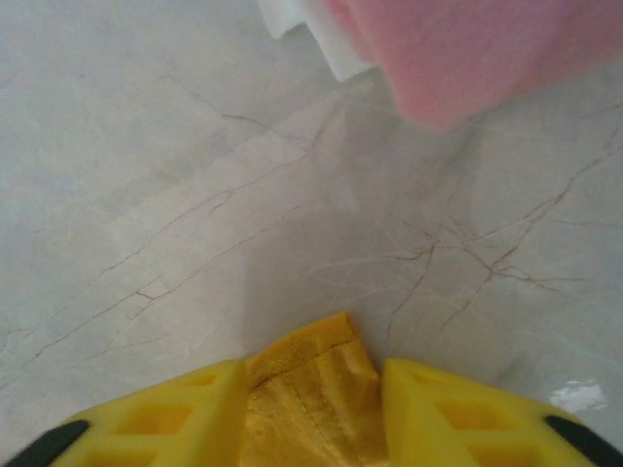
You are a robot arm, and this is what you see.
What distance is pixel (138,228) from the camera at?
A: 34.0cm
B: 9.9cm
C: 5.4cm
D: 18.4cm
B
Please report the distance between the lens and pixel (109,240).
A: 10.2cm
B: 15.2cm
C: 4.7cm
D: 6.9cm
A
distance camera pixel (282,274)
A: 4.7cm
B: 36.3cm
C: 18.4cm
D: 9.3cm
D
